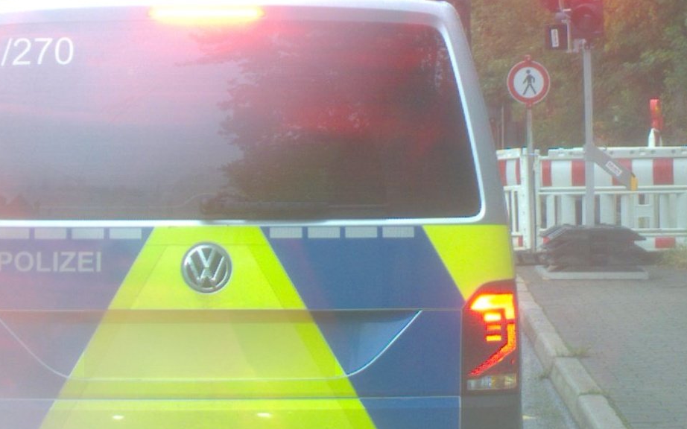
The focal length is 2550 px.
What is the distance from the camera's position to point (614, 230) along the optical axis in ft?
73.6

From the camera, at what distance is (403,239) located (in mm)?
7023

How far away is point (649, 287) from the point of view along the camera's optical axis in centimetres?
2154

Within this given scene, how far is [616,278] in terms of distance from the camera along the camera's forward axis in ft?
73.0

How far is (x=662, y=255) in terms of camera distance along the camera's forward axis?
2432 centimetres

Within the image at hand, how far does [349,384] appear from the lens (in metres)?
7.02

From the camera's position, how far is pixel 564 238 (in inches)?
899

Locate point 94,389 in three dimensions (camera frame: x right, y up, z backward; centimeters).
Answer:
(-68, -48, -699)

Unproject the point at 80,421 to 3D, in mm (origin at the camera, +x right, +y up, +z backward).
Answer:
(-720, -564, -6964)

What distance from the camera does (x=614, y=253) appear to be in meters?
22.3

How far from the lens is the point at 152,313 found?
275 inches

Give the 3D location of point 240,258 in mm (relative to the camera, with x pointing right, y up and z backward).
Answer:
(-283, -118, -6970)
